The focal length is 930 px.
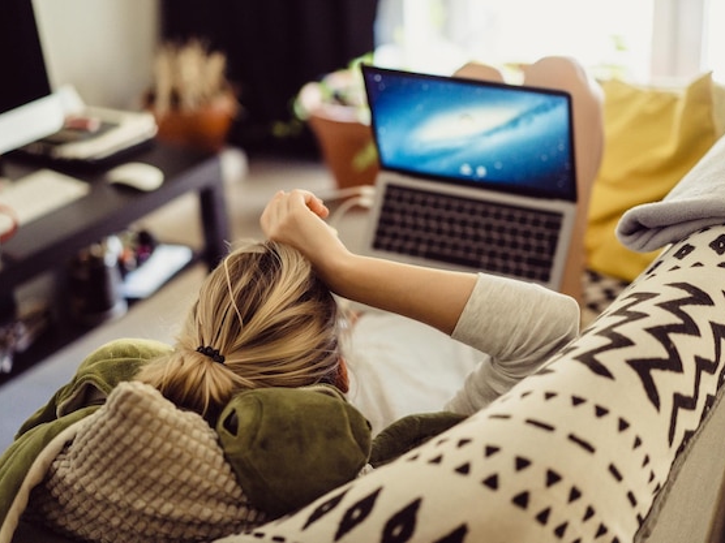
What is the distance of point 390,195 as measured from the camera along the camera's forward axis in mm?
1723

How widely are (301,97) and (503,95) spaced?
1415 millimetres

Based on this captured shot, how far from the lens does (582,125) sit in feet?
4.98

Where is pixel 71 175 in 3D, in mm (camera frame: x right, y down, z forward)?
(-696, -231, 2214)

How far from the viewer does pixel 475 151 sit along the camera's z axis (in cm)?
161

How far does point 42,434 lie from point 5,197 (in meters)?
1.28

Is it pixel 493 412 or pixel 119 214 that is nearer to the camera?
pixel 493 412

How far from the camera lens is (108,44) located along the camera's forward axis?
125 inches

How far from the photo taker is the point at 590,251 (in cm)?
180

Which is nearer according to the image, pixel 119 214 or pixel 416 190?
pixel 416 190

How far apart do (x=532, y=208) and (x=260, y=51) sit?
195 centimetres

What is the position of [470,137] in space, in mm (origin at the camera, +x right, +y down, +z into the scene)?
(185, -231, 1594)

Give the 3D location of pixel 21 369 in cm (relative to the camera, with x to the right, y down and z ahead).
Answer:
(-75, 21, 203)

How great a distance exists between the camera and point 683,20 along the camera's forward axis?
271 centimetres

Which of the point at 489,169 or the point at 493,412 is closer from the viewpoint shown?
the point at 493,412

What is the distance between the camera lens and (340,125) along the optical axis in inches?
107

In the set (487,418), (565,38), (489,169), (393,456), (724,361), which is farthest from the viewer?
(565,38)

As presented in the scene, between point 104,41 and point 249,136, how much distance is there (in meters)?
0.63

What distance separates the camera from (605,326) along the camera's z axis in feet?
2.99

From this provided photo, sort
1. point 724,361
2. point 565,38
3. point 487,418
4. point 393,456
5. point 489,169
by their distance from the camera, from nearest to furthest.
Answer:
point 487,418, point 724,361, point 393,456, point 489,169, point 565,38

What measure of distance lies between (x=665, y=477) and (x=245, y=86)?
2813 millimetres

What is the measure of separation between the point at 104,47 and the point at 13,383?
1.40 metres

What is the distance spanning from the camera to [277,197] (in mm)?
1154
